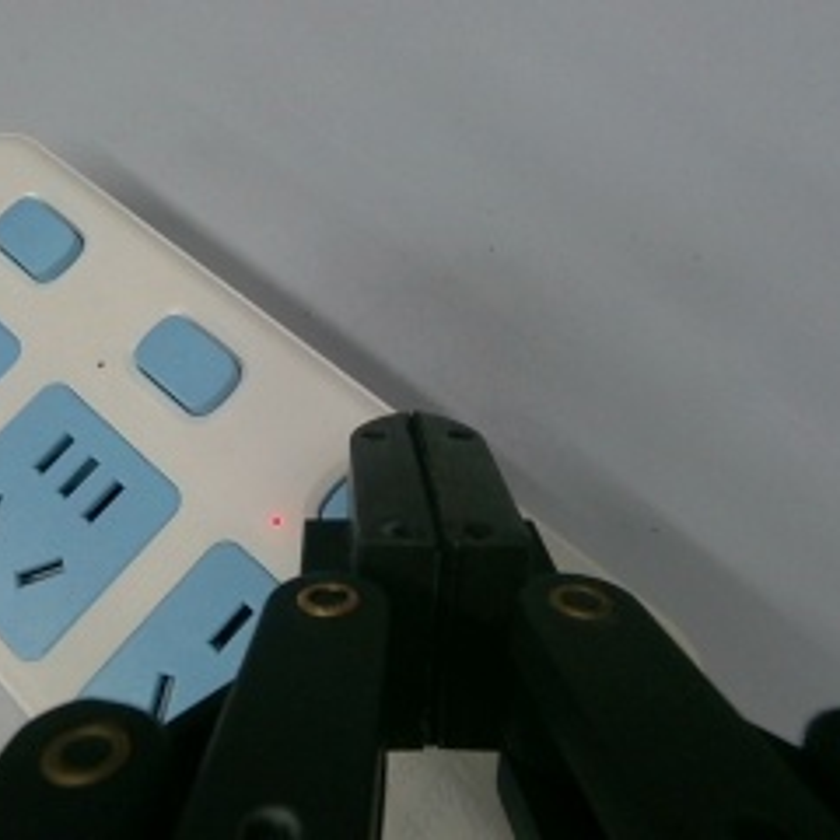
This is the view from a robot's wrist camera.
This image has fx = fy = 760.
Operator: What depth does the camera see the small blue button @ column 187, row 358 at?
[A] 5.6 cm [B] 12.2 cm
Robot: [B]
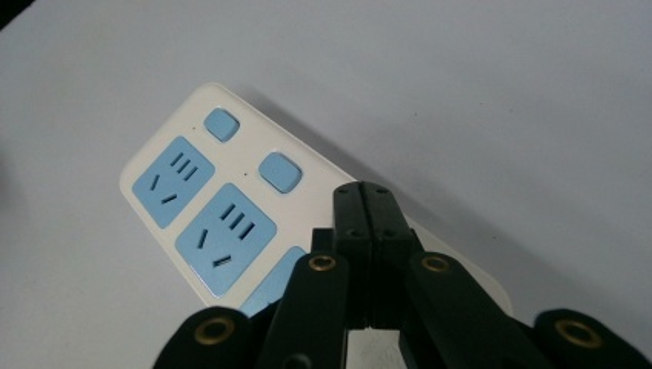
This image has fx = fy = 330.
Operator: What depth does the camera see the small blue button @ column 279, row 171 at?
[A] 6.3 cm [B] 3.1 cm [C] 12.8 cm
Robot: [C]
